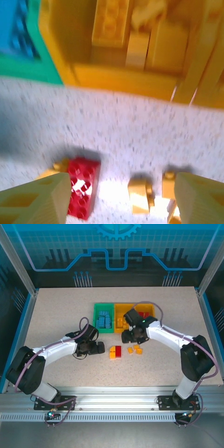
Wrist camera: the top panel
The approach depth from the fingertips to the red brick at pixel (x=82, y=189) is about 0.072 metres.
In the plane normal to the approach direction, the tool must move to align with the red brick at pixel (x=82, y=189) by 0.042 metres to the left and 0.088 metres down.
